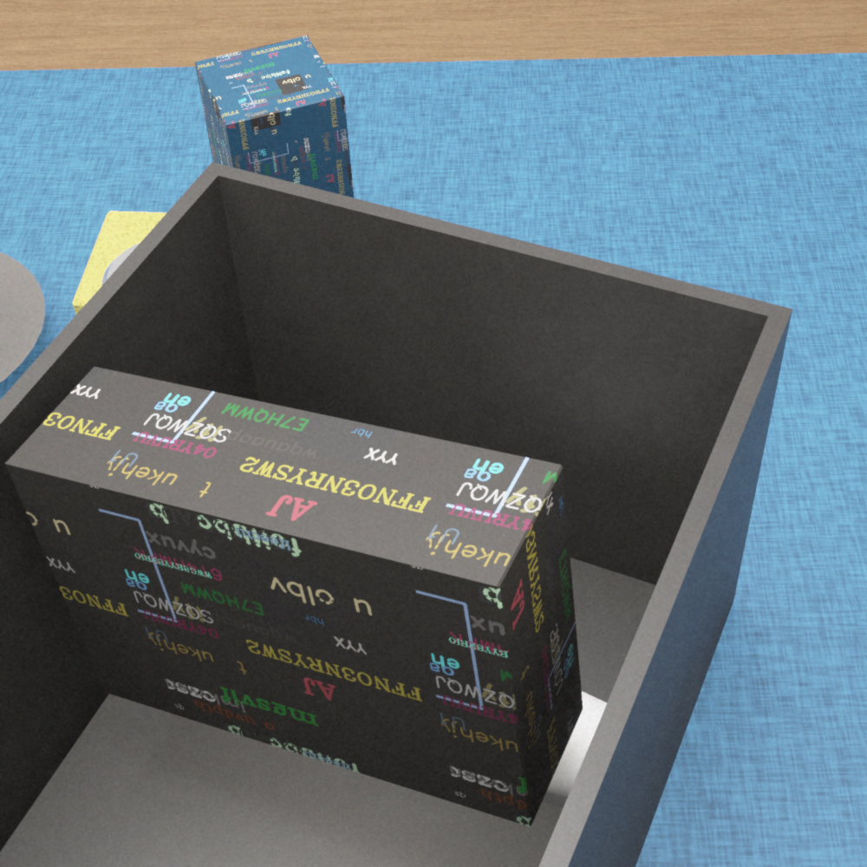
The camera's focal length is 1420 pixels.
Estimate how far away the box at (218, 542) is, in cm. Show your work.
Actual size: about 25.3 cm
Endpoints: (10, 476), (577, 656)
Size in the image = sqrt((577 - 10)^2 + (656 - 476)^2) = 595 px
Distance from the camera = focal length * actual size / size in the image = 1420 * 25.3 / 595 = 60.4 cm
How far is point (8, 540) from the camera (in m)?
0.636
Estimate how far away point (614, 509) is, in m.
0.772
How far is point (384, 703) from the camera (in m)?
0.592
